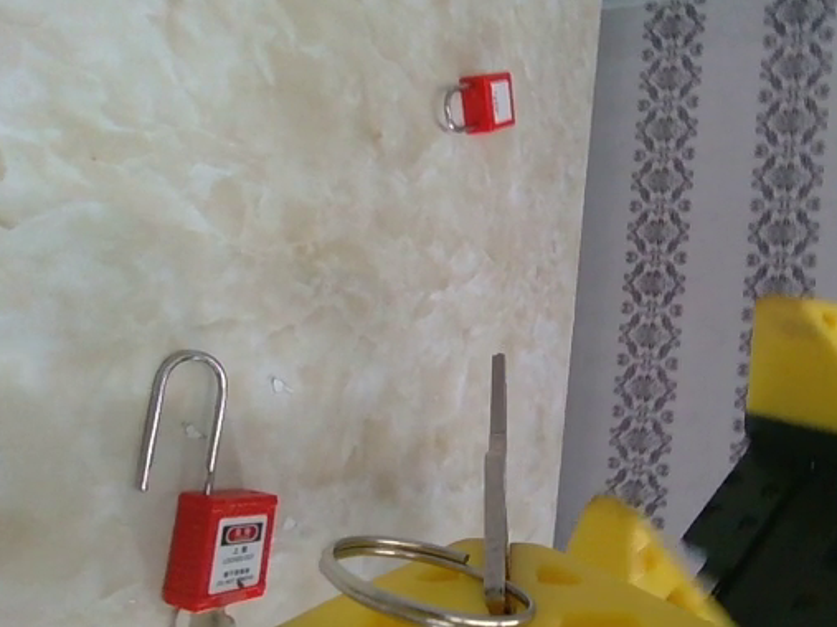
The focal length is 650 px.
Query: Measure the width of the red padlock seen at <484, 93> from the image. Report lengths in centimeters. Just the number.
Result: 3.8
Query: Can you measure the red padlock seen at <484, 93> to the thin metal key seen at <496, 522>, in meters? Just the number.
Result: 0.412
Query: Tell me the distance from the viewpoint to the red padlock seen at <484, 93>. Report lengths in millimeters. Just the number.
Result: 449
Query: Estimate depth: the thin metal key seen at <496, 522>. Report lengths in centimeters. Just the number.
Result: 8.6
